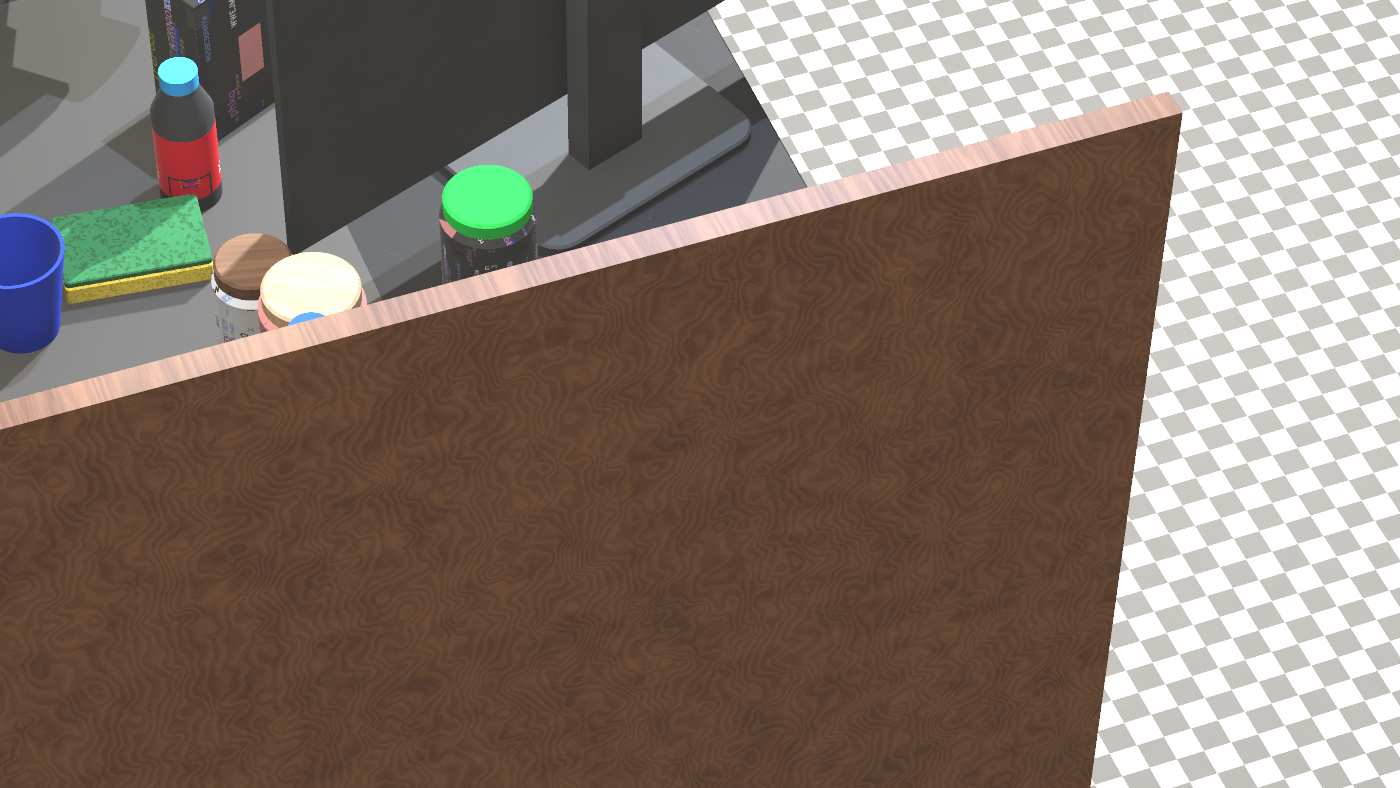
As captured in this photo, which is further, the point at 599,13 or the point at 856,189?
the point at 599,13

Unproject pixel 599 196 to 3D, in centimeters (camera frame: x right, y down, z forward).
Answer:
(-7.9, -15.5, 324.0)

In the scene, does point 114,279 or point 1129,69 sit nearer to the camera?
point 114,279

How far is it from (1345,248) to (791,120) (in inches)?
25.04

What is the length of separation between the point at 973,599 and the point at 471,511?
1.390 feet

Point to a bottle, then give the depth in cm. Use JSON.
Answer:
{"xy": [185, 135], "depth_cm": 317.1}

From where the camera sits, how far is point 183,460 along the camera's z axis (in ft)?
7.91

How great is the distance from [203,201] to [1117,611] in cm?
131.6

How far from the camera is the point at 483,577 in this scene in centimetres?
259.0

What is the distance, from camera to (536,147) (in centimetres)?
327.5

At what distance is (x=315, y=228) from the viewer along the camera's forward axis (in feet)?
10.18

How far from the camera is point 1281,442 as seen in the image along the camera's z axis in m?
4.35

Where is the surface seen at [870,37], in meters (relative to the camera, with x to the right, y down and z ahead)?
(0.196, -0.410, 4.764)

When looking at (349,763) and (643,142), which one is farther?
(643,142)

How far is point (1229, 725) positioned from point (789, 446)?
1.59 m

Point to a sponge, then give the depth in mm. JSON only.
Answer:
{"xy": [134, 248], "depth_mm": 3175}

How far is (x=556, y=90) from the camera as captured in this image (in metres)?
3.21

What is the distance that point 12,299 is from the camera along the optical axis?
10.087 ft

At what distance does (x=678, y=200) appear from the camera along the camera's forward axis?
325.2 centimetres
